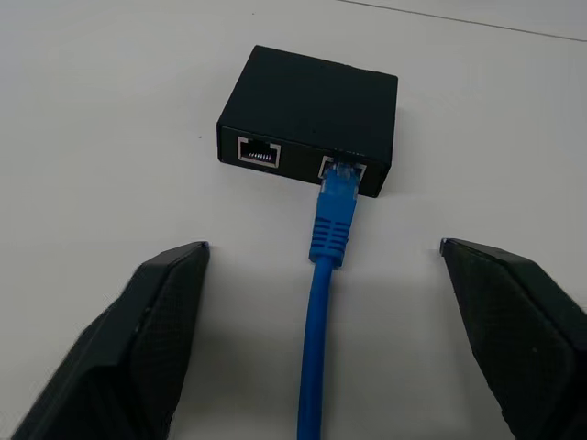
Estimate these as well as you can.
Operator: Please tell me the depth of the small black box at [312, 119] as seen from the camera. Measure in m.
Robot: Looks like 0.116m.
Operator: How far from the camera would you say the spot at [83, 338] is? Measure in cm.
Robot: The camera is 6.0cm from the spot at [83, 338].
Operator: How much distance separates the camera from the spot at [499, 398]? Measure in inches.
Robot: About 2.9in.
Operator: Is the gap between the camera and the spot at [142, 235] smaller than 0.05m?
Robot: no
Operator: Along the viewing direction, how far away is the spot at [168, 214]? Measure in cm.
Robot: Depth: 11.5cm.
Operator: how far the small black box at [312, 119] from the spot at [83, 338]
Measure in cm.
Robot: 8.8cm
